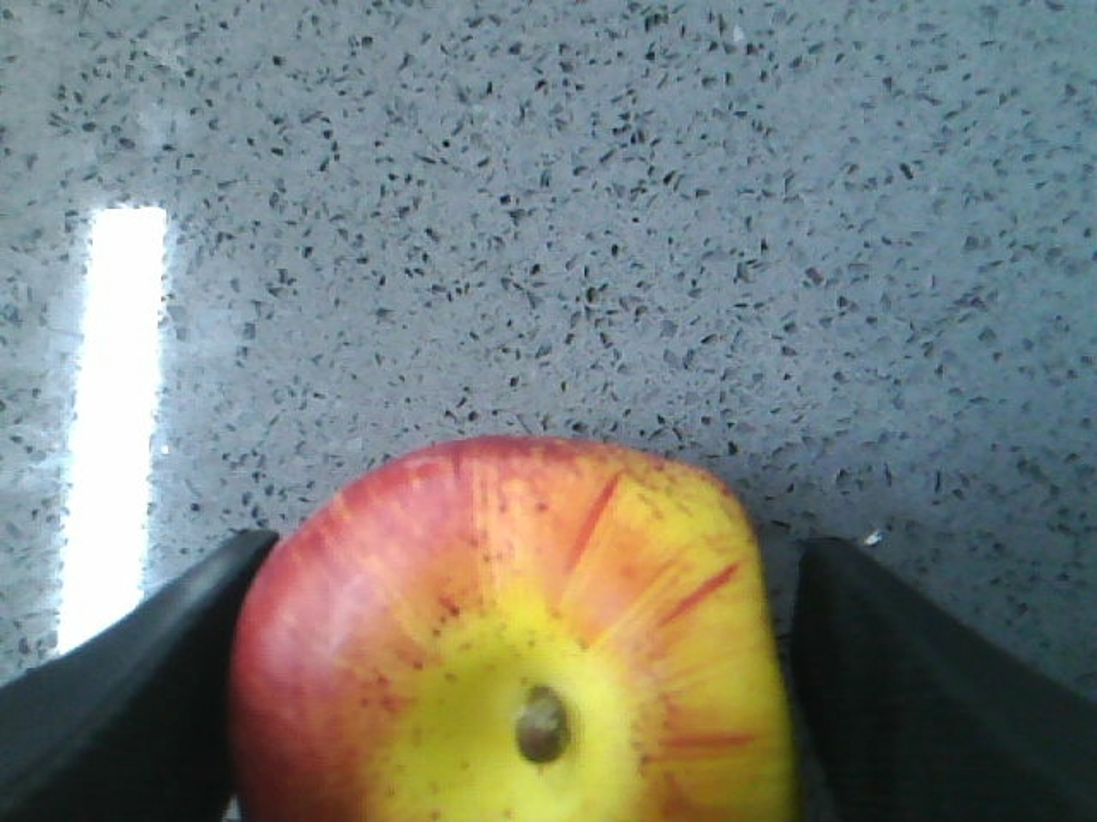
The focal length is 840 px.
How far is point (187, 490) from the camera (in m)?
0.153
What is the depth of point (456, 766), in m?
0.087
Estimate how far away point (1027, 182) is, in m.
0.155
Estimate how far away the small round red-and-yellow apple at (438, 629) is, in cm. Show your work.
Real size ≈ 5.8 cm
Edges: (239, 629), (772, 629)
Size in the image = 772 − 239 = 533 px
Depth = focal length × real size / size in the image = 840 × 5.8 / 533 = 9.1 cm
